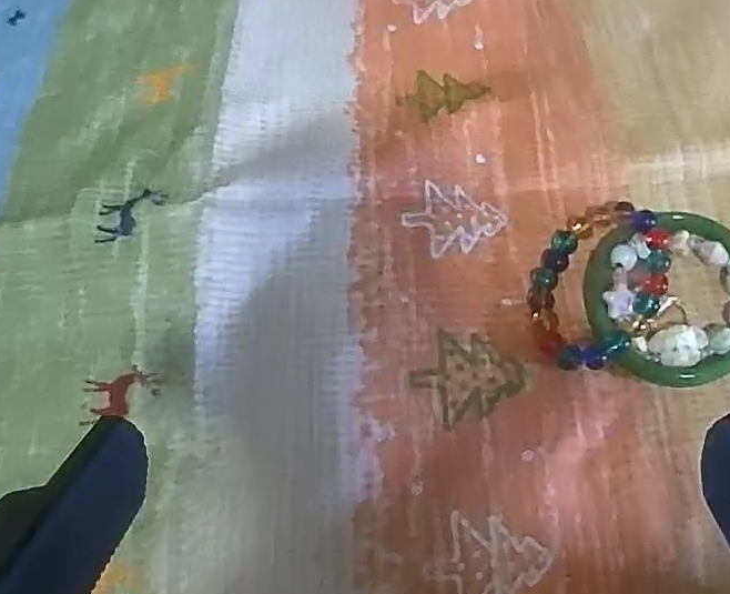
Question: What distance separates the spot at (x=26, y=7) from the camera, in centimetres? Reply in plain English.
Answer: The spot at (x=26, y=7) lies at roughly 38.9 cm from the camera.

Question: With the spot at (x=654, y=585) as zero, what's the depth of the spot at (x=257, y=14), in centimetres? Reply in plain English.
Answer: The camera's distance to the spot at (x=257, y=14) is greater than its distance to the spot at (x=654, y=585) by 13.7 cm.

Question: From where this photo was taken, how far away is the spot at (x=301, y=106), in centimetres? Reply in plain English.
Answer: Relative to the camera, the spot at (x=301, y=106) sits at a depth of 31.0 cm.

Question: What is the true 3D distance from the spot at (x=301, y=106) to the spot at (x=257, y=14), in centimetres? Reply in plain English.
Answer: The vector from the spot at (x=301, y=106) to the spot at (x=257, y=14) has a length of 7.4 cm.

